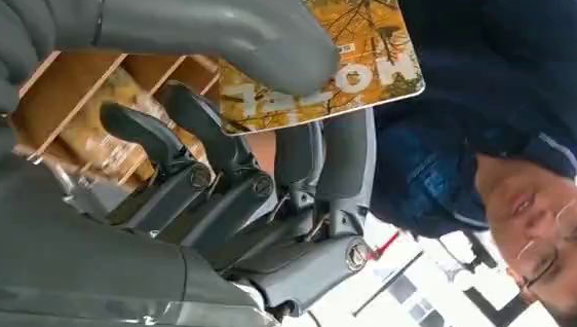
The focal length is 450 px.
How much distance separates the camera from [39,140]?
0.829 ft

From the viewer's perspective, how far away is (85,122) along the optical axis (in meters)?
0.266

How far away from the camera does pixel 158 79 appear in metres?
0.258

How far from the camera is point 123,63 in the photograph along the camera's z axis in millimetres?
266
